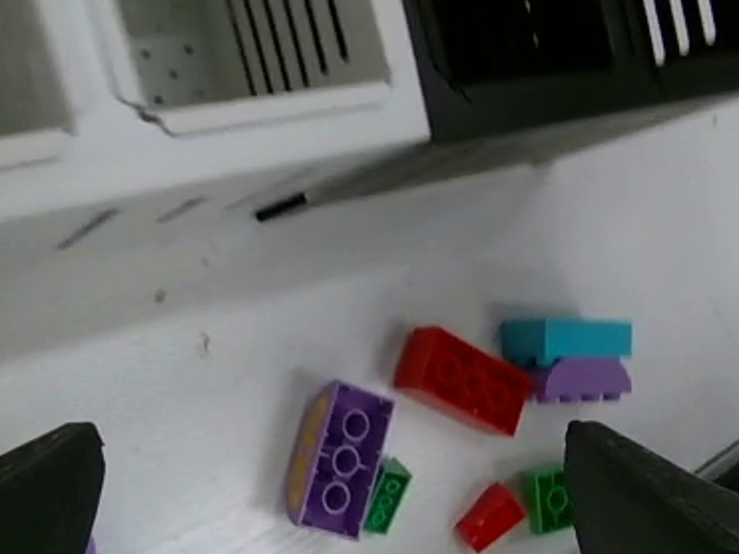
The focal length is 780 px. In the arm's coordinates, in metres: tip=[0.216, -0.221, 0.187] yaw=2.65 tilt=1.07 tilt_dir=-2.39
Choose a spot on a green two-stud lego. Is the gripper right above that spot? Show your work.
Green two-stud lego: pixel (395, 477)
Spot straight below the gripper: (111, 432)
Offset right in the picture: about 0.125 m
Offset up in the picture: about -0.022 m
Picture right, in the arm's axes = (cos(yaw), sin(yaw)) = (cos(2.65), sin(2.65)) = (-0.882, 0.472)
Picture up, in the arm's axes = (-sin(yaw), cos(yaw)) = (-0.472, -0.882)
Move = offset right * picture right + offset up * picture up = 0.125 * (-0.882, 0.472) + (-0.022) * (-0.472, -0.882) = (-0.100, 0.078) m
Goal = tip + move = (0.216, -0.221) + (-0.100, 0.078) = (0.116, -0.143) m
Length of the move = sqrt((-0.100)^2 + 0.078^2) = 0.127 m
Lined up (within 0.02 m)? 0.127 >= 0.02, so no
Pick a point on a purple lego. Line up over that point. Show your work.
Purple lego: pixel (341, 441)
Spot straight below the gripper: (111, 432)
Offset right in the picture: about 0.095 m
Offset up in the picture: about -0.005 m
Picture right, in the arm's axes = (cos(yaw), sin(yaw)) = (cos(2.65), sin(2.65)) = (-0.882, 0.472)
Picture up, in the arm's axes = (-sin(yaw), cos(yaw)) = (-0.472, -0.882)
Move = offset right * picture right + offset up * picture up = 0.095 * (-0.882, 0.472) + (-0.005) * (-0.472, -0.882) = (-0.081, 0.049) m
Goal = tip + move = (0.216, -0.221) + (-0.081, 0.049) = (0.135, -0.172) m
Length of the move = sqrt((-0.081)^2 + 0.049^2) = 0.095 m
Lined up to begin with (within 0.02 m)? 0.095 >= 0.02, so no
